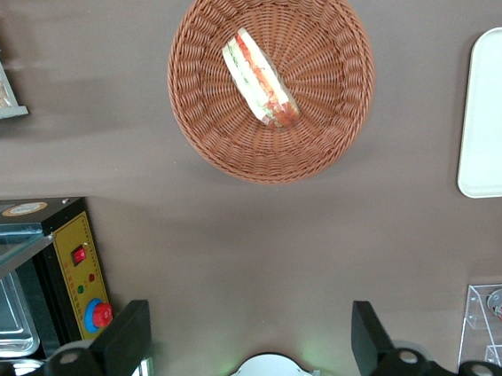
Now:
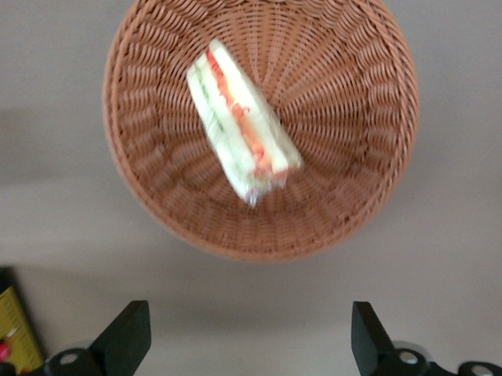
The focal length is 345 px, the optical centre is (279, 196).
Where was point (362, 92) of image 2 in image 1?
[339, 65]
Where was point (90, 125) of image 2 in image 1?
[152, 88]
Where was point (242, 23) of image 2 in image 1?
[259, 18]
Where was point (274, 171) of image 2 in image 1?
[280, 104]
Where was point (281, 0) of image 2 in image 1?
[285, 3]
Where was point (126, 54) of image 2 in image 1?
[185, 36]
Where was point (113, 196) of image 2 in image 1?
[164, 141]
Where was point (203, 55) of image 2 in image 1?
[233, 38]
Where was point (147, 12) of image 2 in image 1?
[200, 10]
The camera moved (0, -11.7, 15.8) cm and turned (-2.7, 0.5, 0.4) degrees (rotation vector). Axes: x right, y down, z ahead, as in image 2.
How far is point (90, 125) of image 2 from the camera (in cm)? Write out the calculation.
Same point in image 1: (152, 88)
Lens distortion: small
Without the rotation = (152, 88) rotated by (2.7, -0.5, -0.4) degrees = (146, 70)
Disparity in x = 146 - 90 = 56 px
Pixels from centre = 146 - 279 = -133 px
Depth = (focal length * move right - pixels from centre * move ahead) / disparity = (345 * 0 - (-133) * 15.8) / 56 = (0 - (-2101.4)) / 56 = 2101.4 / 56 = 37.5 cm
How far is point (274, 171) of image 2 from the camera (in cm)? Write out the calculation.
Same point in image 1: (280, 104)
Lens distortion: small
Without the rotation = (280, 104) rotated by (2.7, -0.5, -0.4) degrees = (276, 86)
Disparity in y = 86 - 171 = -85 px
Pixels from centre = 86 - 196 = -110 px
Depth = (focal length * move down - pixels from centre * move ahead) / disparity = (345 * (-11.7) - (-110) * 15.8) / (-85) = (-4036.5 - (-1738)) / (-85) = -2298.5 / (-85) = 27.0 cm
